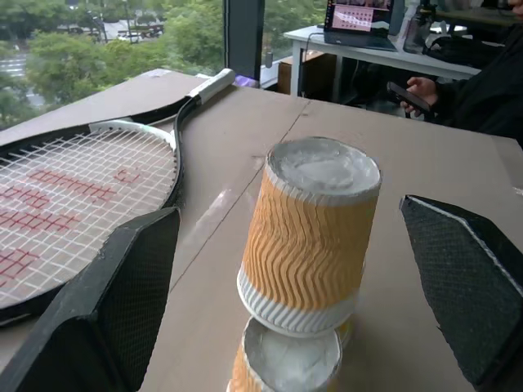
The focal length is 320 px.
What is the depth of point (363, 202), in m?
0.141
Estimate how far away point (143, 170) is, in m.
0.408
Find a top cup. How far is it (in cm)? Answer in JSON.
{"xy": [311, 232], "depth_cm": 14.1}
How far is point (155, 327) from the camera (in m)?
0.078
